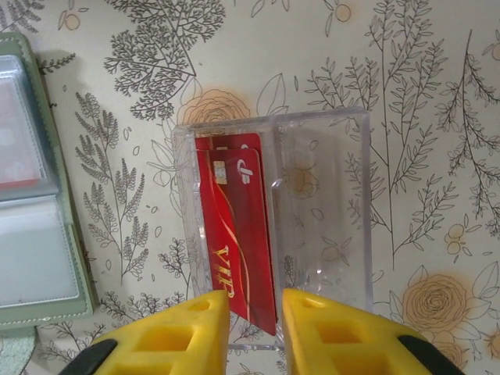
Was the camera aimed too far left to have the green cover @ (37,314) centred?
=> no
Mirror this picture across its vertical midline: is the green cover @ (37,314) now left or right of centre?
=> right
